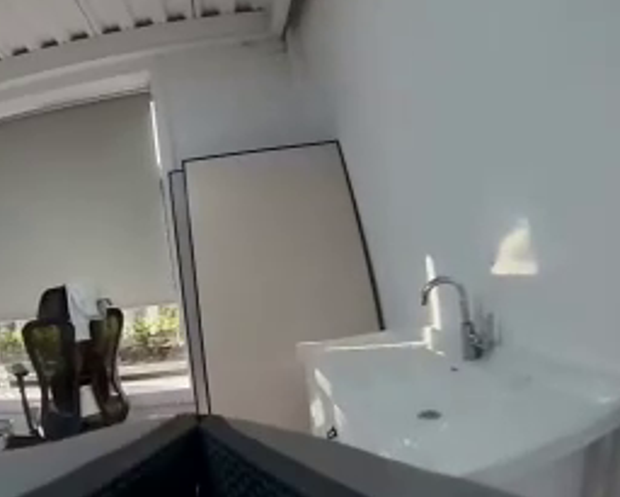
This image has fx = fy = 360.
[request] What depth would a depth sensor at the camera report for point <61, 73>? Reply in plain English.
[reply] That's 2.10 m.
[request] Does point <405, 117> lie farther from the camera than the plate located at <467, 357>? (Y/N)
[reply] The camera can't see the plate from here.
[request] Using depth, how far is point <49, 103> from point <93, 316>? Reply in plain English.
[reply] Around 1.91 m.
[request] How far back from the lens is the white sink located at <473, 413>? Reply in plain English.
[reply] I'd estimate 0.78 m.
